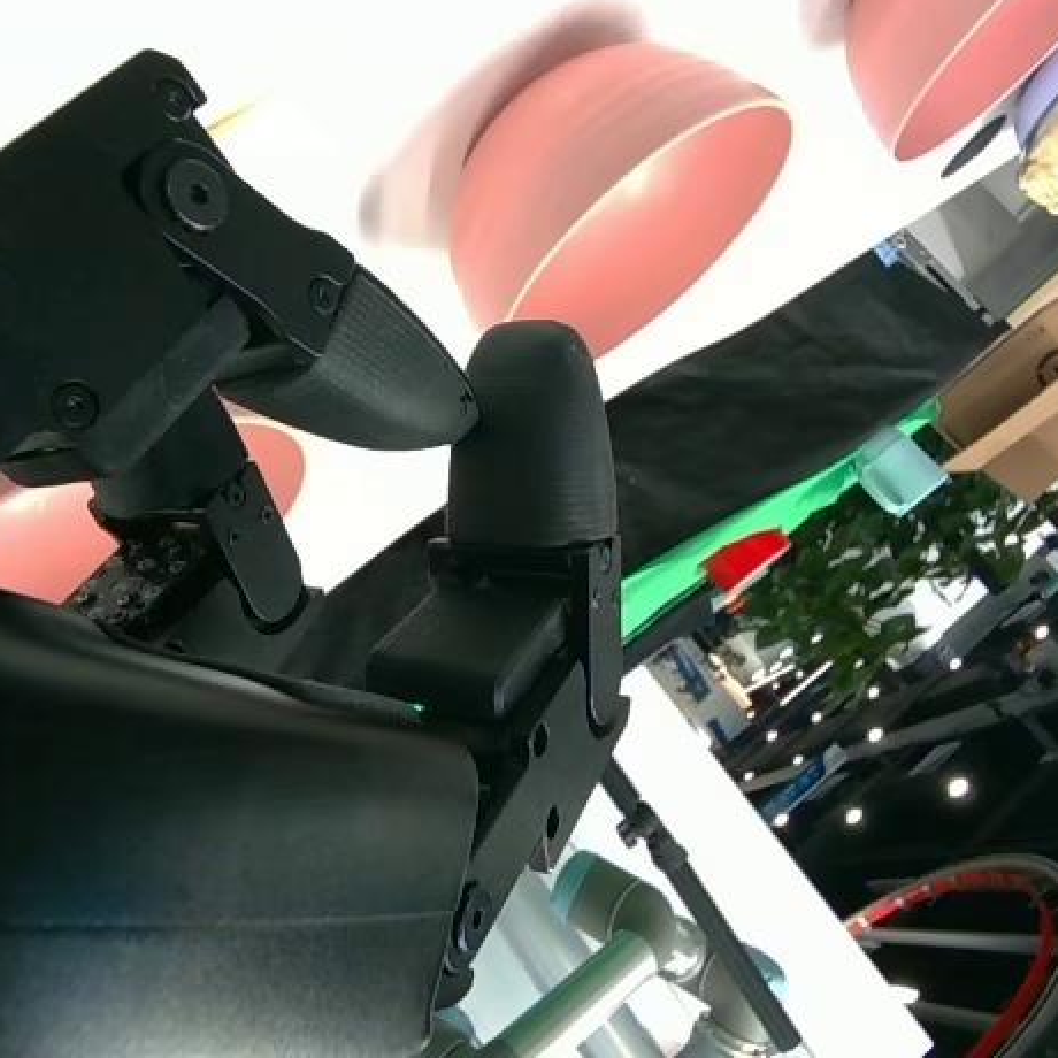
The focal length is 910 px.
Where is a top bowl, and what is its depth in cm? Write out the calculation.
Position in the image: (619, 173)
Edges: (474, 319), (725, 69)
Apparent size = √((725 − 474)² + (319 − 69)²) = 354 px
True size ≈ 10.4 cm
Depth = focal length × true size / apparent size = 910 × 10.4 / 354 = 26.7 cm
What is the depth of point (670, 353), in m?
0.652
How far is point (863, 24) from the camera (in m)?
0.344
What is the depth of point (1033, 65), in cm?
37.5
